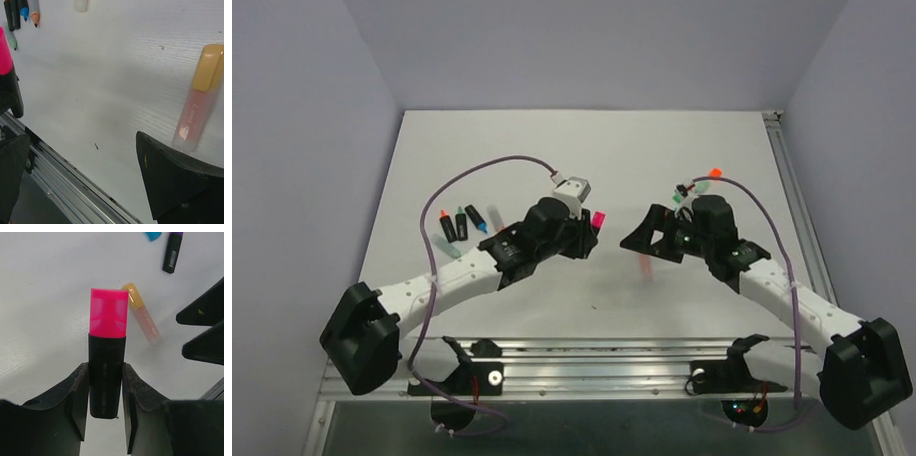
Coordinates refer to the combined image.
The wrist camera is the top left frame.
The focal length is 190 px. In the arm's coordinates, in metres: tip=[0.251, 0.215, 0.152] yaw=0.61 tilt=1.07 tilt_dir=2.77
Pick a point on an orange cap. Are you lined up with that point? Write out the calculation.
Orange cap: at (210, 67)
Spot straight below the gripper: (155, 123)
Gap right in the image ≈ 0.065 m
Gap up in the image ≈ 0.060 m
Image right, in the arm's axes = (cos(yaw), sin(yaw)) = (cos(0.61), sin(0.61)) = (0.820, 0.573)
Image up, in the arm's axes = (-sin(yaw), cos(yaw)) = (-0.573, 0.820)
Move = gap right * image right + gap up * image up = 0.065 * (0.820, 0.573) + 0.060 * (-0.573, 0.820) = (0.019, 0.086) m
New position = tip + move = (0.251, 0.215) + (0.019, 0.086) = (0.270, 0.301) m
Length of the move = sqrt(0.019^2 + 0.086^2) = 0.088 m
Lined up (within 0.02 m)? 0.088 >= 0.02, so no
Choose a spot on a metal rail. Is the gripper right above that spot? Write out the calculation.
Metal rail: at (64, 177)
Spot straight below the gripper: (155, 123)
Gap right in the image ≈ -0.212 m
Gap up in the image ≈ -0.134 m
Image right, in the arm's axes = (cos(yaw), sin(yaw)) = (cos(0.61), sin(0.61)) = (0.820, 0.573)
Image up, in the arm's axes = (-sin(yaw), cos(yaw)) = (-0.573, 0.820)
Move = gap right * image right + gap up * image up = -0.212 * (0.820, 0.573) + (-0.134) * (-0.573, 0.820) = (-0.097, -0.231) m
New position = tip + move = (0.251, 0.215) + (-0.097, -0.231) = (0.154, -0.016) m
Length of the move = sqrt((-0.097)^2 + (-0.231)^2) = 0.251 m
Lined up (within 0.02 m)? 0.251 >= 0.02, so no
